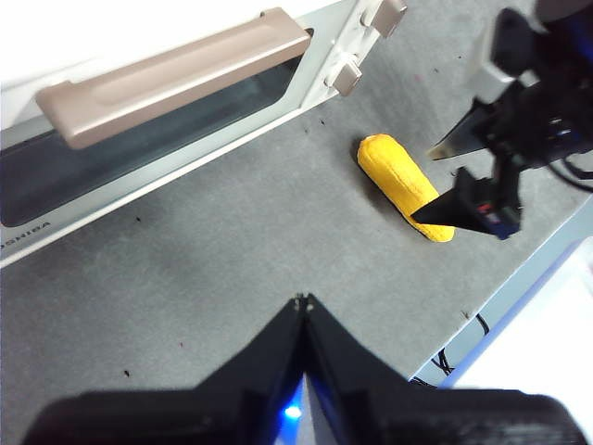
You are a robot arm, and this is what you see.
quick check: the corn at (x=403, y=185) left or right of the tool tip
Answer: right
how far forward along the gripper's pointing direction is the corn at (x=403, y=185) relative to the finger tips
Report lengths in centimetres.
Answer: 30.3 centimetres
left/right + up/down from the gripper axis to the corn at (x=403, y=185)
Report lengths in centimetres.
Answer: 9.9 centimetres to the right, 4.2 centimetres down
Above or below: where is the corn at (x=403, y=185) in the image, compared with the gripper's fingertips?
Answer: above
